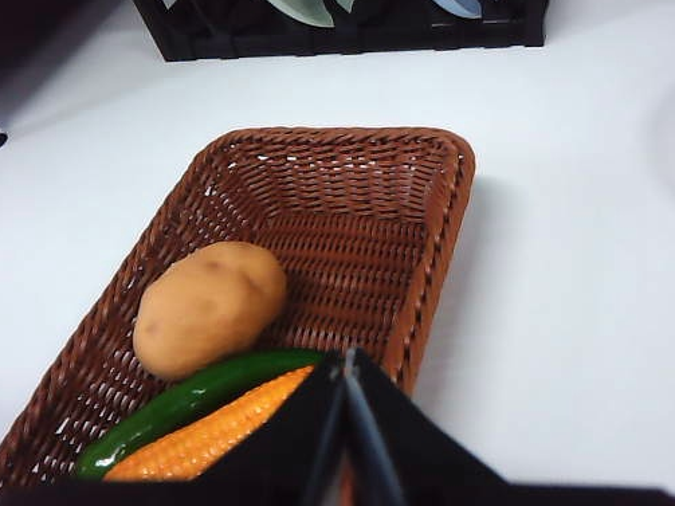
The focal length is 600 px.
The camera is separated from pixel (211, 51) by 27 inches.
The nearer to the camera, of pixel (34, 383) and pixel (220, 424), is pixel (220, 424).
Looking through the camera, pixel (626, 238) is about 15 inches away.
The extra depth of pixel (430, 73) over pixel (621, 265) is 8 inches.
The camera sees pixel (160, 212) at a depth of 16 inches.
